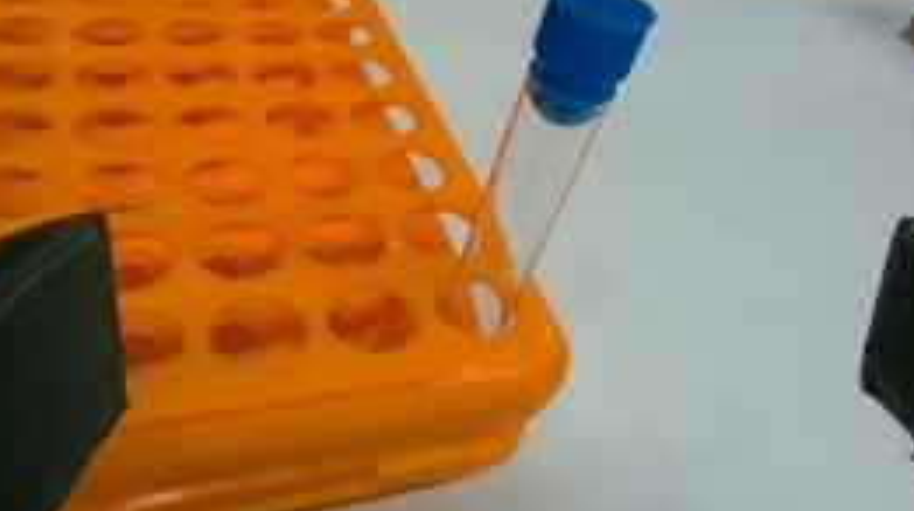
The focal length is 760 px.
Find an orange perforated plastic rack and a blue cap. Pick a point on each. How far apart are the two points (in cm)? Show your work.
Orange perforated plastic rack: pixel (176, 89), depth ~ 20.0 cm
Blue cap: pixel (597, 19), depth ~ 11.1 cm
Difference in the image plane ~ 9.0 cm
Depth difference = 20.0 - 11.1 = 8.9 cm
Straight-line distance = sqrt(difference in the image plane**2 + depth difference**2) = sqrt(9.0**2 + 8.9**2) = 12.7 cm
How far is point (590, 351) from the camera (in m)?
0.22
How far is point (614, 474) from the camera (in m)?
0.19
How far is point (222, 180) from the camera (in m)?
0.18
